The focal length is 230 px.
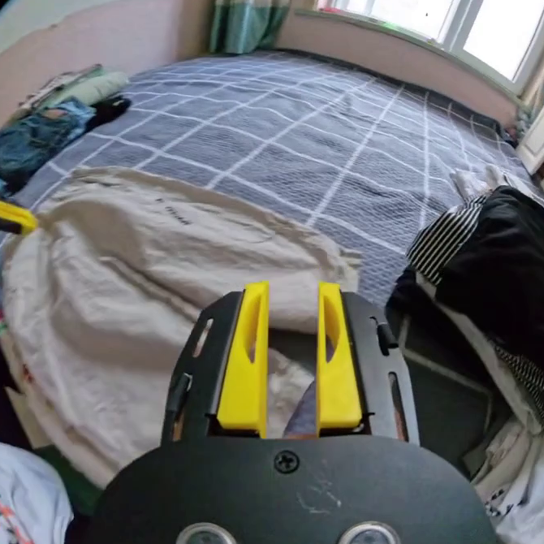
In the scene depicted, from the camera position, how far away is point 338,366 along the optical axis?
0.232ft

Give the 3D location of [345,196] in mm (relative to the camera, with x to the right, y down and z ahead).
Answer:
(133, -143, 397)

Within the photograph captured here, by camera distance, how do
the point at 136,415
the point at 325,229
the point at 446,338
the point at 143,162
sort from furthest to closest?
the point at 143,162
the point at 325,229
the point at 446,338
the point at 136,415

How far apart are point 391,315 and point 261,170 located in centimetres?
34.5

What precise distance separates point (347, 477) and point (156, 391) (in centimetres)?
22.9

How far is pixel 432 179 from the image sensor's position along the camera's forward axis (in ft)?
1.526

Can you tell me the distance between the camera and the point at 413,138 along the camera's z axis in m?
0.605

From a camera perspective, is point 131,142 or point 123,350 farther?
point 131,142

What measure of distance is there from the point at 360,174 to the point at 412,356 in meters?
0.377

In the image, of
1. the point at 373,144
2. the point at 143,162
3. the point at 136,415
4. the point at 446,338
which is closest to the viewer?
the point at 136,415

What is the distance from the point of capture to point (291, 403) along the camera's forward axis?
0.691 feet

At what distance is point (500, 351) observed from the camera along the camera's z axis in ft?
0.520

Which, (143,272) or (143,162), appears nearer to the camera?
(143,272)

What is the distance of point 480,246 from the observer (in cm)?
14.8

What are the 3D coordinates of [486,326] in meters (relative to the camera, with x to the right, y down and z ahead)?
(0.206, 0.050, 0.152)

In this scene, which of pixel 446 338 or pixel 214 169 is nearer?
pixel 446 338

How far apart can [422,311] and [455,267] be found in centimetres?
11.0

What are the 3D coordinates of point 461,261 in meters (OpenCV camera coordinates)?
(0.165, -0.013, 0.156)

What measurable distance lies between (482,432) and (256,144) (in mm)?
670

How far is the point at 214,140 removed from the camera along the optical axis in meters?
0.472

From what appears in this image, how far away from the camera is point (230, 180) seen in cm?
39.6

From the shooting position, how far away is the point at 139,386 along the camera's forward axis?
0.667 feet

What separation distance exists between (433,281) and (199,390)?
242 millimetres
